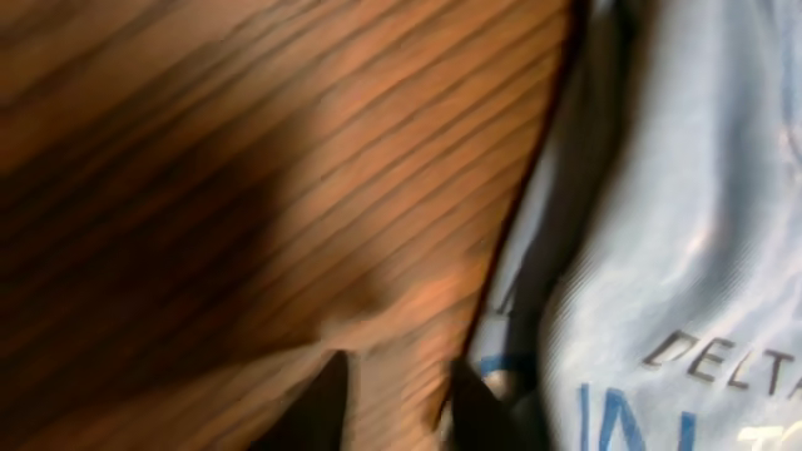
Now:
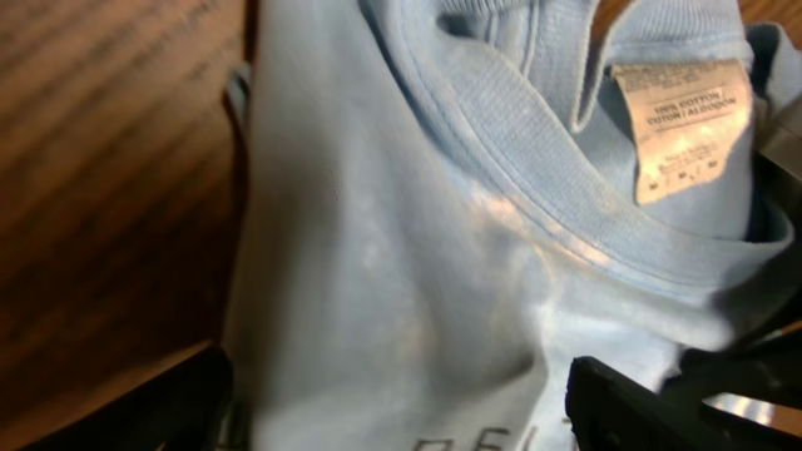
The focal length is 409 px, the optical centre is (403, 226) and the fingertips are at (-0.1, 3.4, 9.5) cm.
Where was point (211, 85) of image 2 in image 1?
out of view
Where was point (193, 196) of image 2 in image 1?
[523, 87]
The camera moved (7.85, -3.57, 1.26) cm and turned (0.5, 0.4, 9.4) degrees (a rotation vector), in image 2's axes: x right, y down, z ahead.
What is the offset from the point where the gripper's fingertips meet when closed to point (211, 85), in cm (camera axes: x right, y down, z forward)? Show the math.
In image 1: out of view, so can't triangulate
Estimated depth ≈ 9.6 cm
Right of the camera = (x − centre x) × depth / focal length = (211 − 403) × 9.6 / 409 = -4.5 cm
Down from the camera = (y − centre y) × depth / focal length = (85 − 226) × 9.6 / 409 = -3.3 cm
From the fingertips = (right, down, depth) − fingertips = (-4.5, -3.3, 9.6) − (-0.1, 3.4, 9.5) = (-4.4, -6.7, 0.1) cm
Would closing now pinch that exact spot? no
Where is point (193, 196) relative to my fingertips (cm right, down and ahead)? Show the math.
In image 1: (523, 87)
Lens distortion: small
With the camera's turn undone = (523, 87) rotated by (-0.5, -0.4, -9.4) degrees = (496, 74)
Shift in x = 496 − 193 = 303 px
Pixels from centre = 496 − 403 = 93 px
Depth = (focal length × move right − pixels from centre × move ahead) / shift = (409 × 7.85 − 93 × 1.26) / 303 = (3210.65 − 117.18) / 303 = 3093.47 / 303 = 10.2 cm
Right of the camera = (x − centre x) × depth / focal length = (193 − 403) × 10.2 / 409 = -5.2 cm
Down from the camera = (y − centre y) × depth / focal length = (196 − 226) × 10.2 / 409 = -0.7 cm
From the fingertips = (right, down, depth) − fingertips = (-5.2, -0.7, 10.2) − (-0.1, 3.4, 9.5) = (-5.1, -4.1, 0.7) cm
Would closing now pinch that exact spot? no
